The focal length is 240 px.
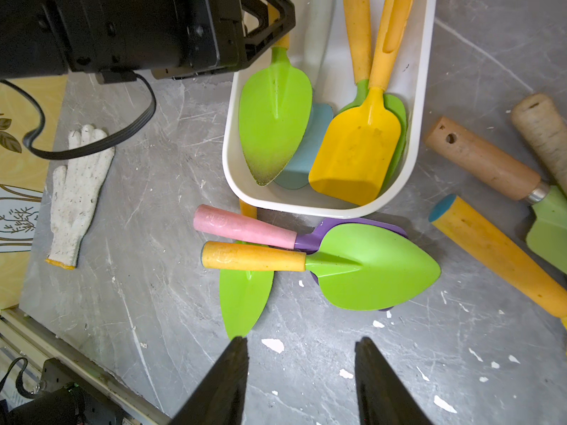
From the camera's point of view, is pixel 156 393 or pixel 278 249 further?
pixel 156 393

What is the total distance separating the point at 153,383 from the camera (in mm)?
319

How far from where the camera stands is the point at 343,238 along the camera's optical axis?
0.225 meters

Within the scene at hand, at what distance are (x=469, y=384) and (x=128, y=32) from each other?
0.310 meters

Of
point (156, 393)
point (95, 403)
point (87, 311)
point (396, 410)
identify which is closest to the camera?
point (396, 410)

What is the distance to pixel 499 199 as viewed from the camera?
18.3cm

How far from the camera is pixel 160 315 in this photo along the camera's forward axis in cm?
32.6

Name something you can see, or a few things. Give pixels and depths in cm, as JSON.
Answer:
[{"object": "pink shovel handle", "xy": [244, 227], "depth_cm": 23.5}, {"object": "yellow shovel handle", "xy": [253, 255], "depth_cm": 23.1}, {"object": "table", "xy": [156, 206], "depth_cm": 35.3}]

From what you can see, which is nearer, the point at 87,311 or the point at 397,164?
the point at 397,164

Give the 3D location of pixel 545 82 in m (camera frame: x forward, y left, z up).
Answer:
(0.179, -0.207, 0.096)

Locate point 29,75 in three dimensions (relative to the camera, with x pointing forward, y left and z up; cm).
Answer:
(11.3, 11.4, 5.7)

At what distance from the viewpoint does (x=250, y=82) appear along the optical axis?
225mm

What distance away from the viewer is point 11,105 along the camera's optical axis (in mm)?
470

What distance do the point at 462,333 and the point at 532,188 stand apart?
4.46 inches

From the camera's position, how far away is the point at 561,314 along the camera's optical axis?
15.0 centimetres

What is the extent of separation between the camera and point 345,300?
21.2 centimetres

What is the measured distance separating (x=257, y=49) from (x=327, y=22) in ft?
0.413

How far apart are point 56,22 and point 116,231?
339mm
